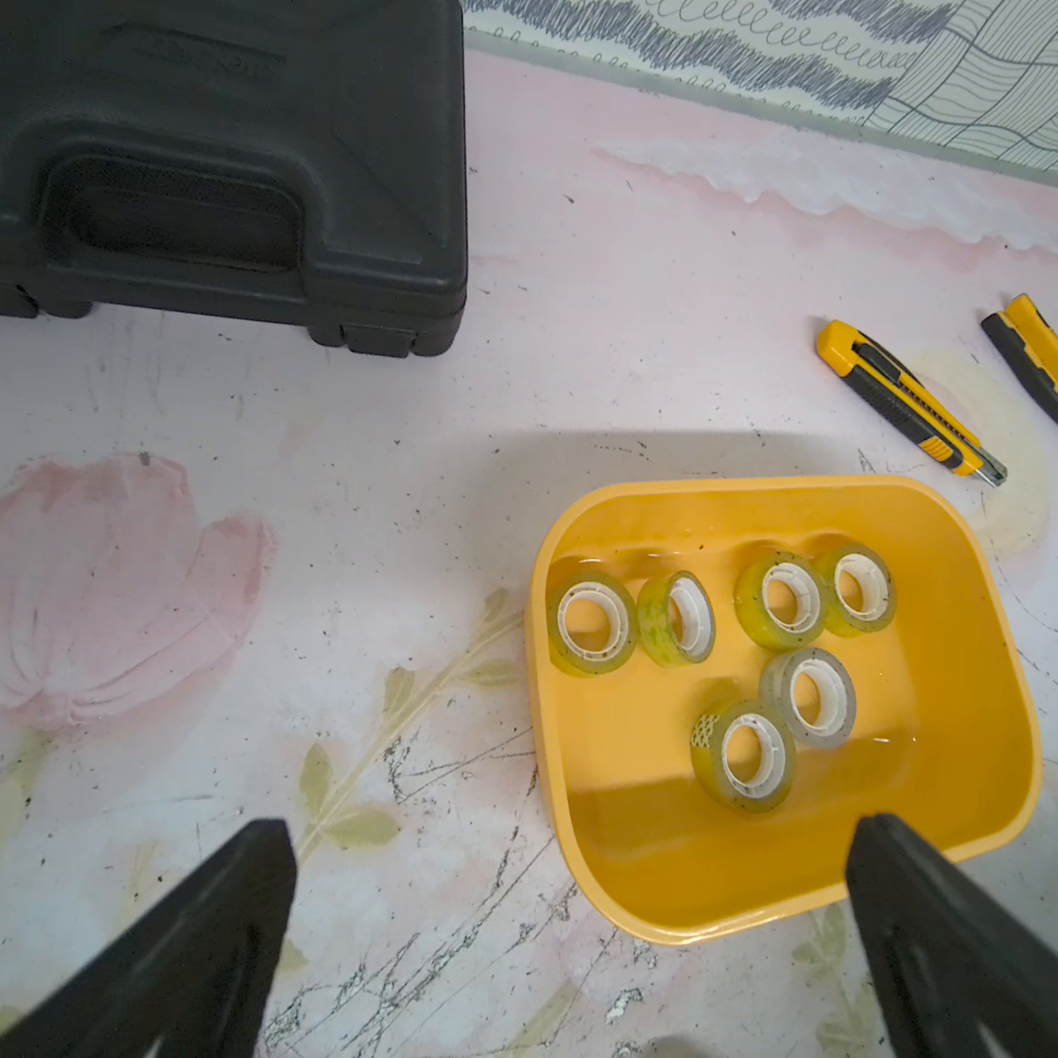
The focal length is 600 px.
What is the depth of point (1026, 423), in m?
0.447
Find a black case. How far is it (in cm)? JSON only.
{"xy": [56, 156], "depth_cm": 22.8}
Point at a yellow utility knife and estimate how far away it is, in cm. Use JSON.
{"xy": [861, 361], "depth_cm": 38.9}
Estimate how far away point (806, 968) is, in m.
0.281
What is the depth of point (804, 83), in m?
0.482
